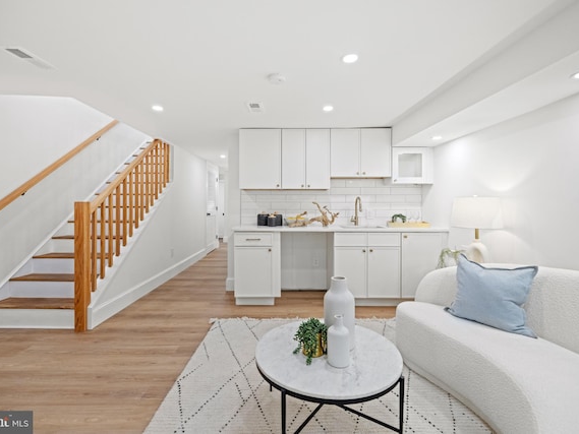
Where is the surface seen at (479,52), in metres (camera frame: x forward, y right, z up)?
(1.93, 1.31, 1.14)

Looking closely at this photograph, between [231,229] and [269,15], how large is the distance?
2.87 m

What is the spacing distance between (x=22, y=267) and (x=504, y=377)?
4511 millimetres

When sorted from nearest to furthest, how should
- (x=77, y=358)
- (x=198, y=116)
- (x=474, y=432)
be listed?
1. (x=474, y=432)
2. (x=77, y=358)
3. (x=198, y=116)

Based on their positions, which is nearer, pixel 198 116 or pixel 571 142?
pixel 571 142

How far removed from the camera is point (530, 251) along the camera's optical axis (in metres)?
2.39

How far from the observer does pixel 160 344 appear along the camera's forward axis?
2501 mm

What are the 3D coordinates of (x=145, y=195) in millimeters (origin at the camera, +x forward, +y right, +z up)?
(4085, -2130, 315)

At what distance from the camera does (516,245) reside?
2.52m

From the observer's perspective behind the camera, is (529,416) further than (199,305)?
No

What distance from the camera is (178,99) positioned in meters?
2.79

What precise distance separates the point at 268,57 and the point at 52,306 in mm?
3135

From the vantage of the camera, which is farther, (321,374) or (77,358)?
(77,358)

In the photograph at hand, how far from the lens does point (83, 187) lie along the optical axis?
416 cm

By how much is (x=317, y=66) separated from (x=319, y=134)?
66.0 inches

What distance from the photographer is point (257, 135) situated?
3785 millimetres

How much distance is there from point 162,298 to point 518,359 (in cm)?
373

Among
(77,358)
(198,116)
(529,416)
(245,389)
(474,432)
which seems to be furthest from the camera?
(198,116)

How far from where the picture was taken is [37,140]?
3.39 meters

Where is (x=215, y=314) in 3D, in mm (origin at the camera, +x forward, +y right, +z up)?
(3208, -859, -1128)

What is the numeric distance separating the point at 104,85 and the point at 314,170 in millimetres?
2457

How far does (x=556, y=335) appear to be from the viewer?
5.50 ft

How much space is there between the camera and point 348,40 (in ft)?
5.88
